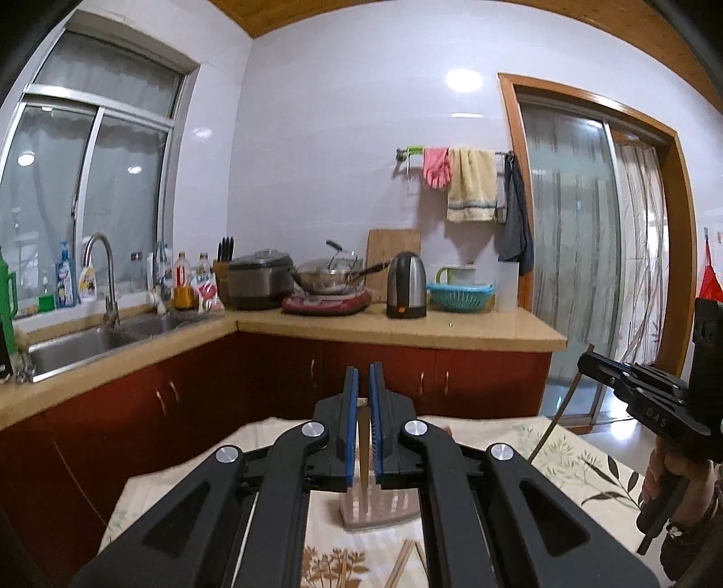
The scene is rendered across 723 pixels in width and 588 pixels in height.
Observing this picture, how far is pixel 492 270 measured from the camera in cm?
121.7

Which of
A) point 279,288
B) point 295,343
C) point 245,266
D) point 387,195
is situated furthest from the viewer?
point 387,195

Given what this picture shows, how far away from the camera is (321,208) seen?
140.2 centimetres

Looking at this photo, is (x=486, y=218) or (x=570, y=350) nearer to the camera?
(x=486, y=218)

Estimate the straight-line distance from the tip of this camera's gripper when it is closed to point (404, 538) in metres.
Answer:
0.374

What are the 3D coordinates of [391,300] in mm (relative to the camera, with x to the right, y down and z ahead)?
(99, -14, 968)

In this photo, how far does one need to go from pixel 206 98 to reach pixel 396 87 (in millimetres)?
1166

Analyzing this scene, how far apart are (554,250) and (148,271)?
7.164 ft

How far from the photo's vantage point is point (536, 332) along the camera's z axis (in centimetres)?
74.5

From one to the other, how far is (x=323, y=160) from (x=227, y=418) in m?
1.328

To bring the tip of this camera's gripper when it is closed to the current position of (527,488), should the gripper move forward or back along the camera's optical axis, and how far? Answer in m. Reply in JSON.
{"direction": "back", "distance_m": 0.088}

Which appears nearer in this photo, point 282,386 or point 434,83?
point 282,386

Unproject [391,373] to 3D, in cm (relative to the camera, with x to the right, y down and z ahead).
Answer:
(8.6, 21.3, 82.9)

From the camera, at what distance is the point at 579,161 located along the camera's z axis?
3.778 ft

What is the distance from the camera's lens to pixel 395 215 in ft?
4.279

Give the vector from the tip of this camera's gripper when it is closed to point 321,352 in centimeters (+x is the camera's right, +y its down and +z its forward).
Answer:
(-13.7, 12.1, 75.7)

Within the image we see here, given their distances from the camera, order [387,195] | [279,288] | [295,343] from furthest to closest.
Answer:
[387,195] → [279,288] → [295,343]

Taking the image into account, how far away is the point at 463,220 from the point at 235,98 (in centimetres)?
174.9

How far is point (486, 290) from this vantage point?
3.202ft

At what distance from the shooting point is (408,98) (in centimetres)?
116.9

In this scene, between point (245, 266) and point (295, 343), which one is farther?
point (245, 266)

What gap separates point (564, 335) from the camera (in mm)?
1380

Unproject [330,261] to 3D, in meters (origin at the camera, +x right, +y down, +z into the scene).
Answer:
(-0.123, -0.157, 1.015)

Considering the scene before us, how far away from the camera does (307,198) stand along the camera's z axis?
1.413m

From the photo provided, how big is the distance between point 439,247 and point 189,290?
3.921ft

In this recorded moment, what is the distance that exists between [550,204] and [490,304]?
81.4cm

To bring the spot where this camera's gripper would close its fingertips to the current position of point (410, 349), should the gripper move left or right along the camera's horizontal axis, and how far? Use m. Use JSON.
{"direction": "right", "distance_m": 0.137}
